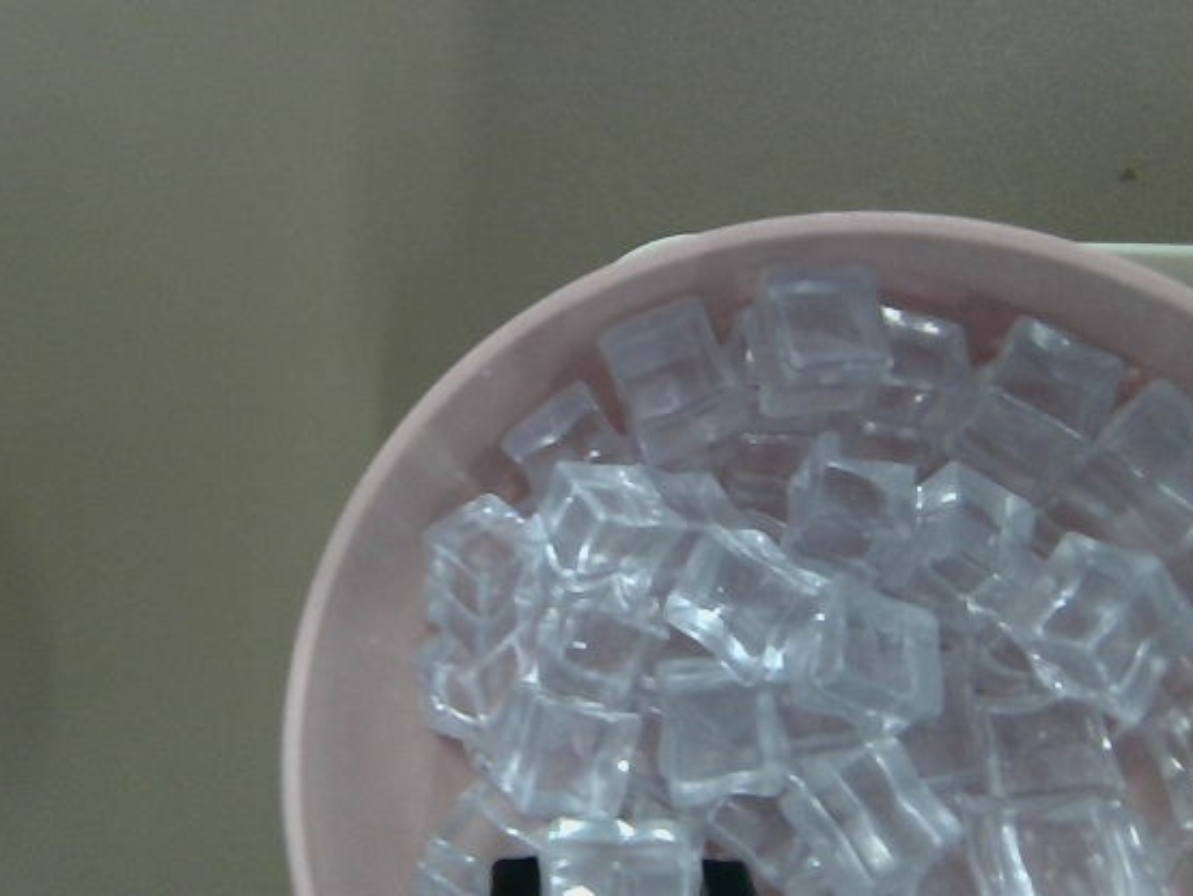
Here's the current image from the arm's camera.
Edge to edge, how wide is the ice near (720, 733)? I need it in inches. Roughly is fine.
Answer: 1 inch.
